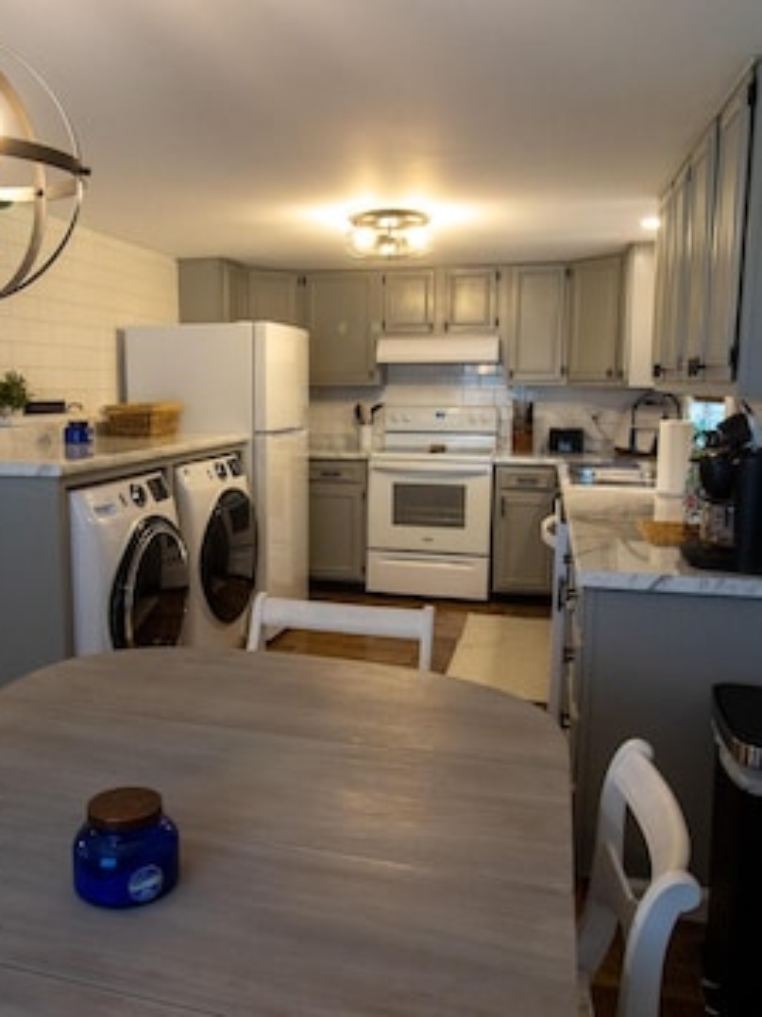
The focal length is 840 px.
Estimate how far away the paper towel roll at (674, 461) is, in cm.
349.8
